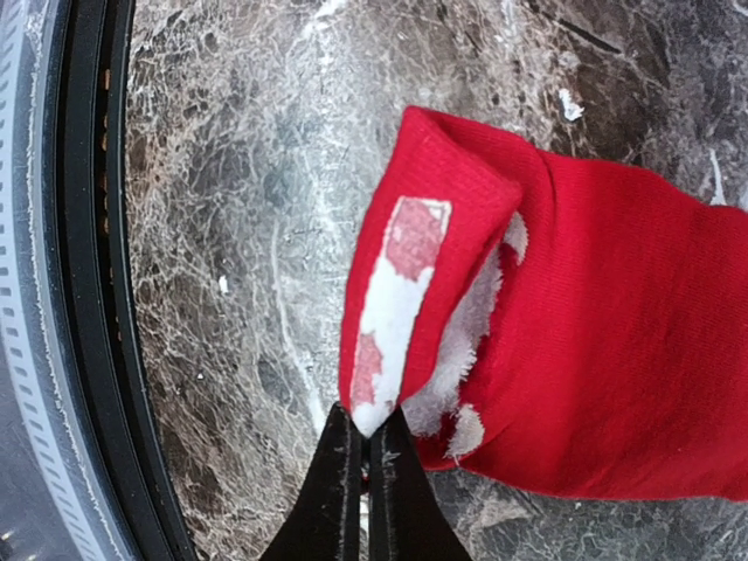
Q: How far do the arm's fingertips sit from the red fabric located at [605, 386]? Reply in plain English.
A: The Euclidean distance from the gripper fingertips to the red fabric located at [605, 386] is 5.6 cm.
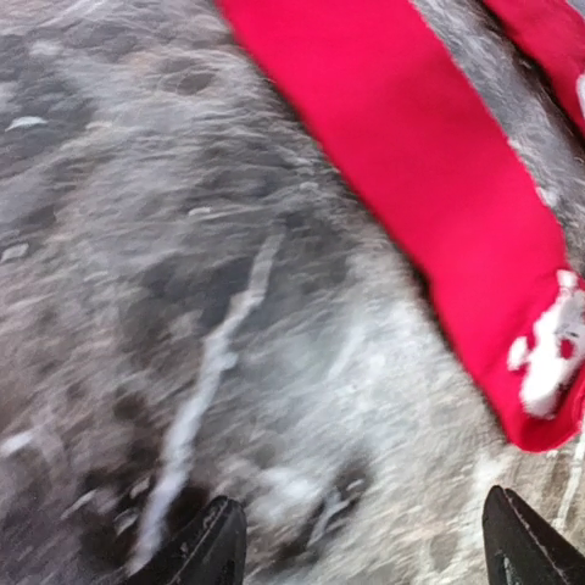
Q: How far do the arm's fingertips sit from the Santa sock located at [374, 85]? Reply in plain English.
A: The Euclidean distance from the gripper fingertips to the Santa sock located at [374, 85] is 12.8 cm.
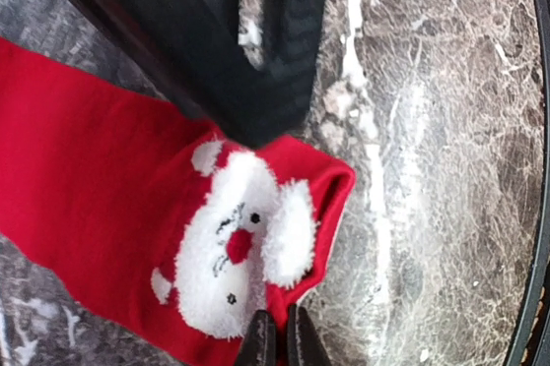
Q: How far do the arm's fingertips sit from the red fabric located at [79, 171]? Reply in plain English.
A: The Euclidean distance from the gripper fingertips to the red fabric located at [79, 171] is 9.1 cm.
